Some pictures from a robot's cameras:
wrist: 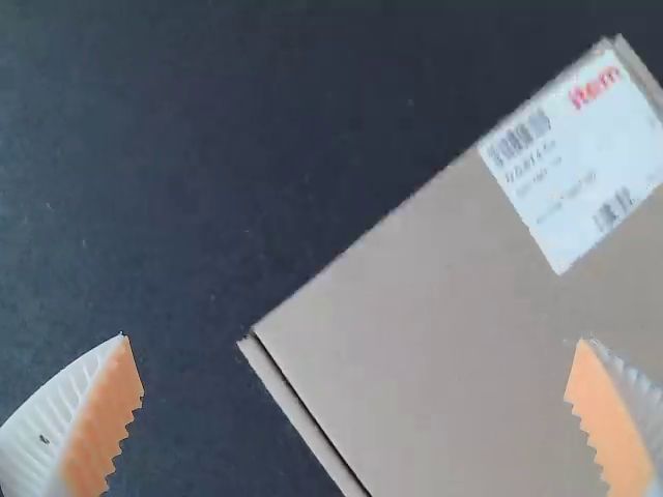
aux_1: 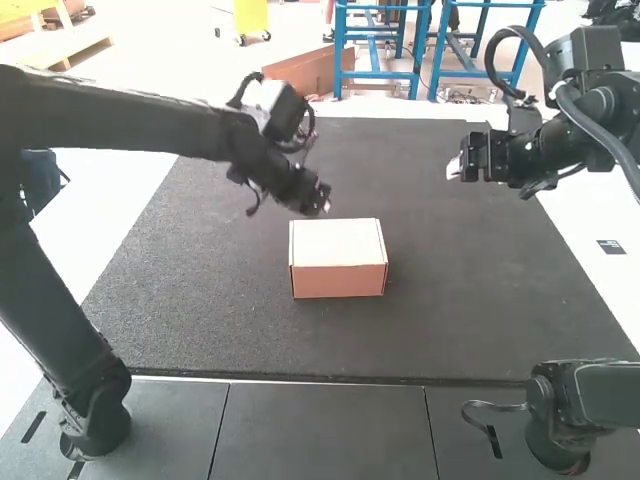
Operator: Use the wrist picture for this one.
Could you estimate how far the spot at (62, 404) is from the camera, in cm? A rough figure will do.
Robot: 10cm
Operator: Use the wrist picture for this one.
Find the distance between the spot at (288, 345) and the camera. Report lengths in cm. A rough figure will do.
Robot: 18cm
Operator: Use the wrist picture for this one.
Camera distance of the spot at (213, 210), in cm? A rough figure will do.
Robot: 29cm
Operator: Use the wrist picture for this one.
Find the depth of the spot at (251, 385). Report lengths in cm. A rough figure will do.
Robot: 27cm
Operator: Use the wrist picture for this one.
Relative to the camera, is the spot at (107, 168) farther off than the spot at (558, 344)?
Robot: Yes
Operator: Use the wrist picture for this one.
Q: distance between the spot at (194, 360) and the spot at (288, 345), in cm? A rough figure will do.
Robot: 11cm
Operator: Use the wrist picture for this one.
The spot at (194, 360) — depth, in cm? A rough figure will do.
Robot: 28cm
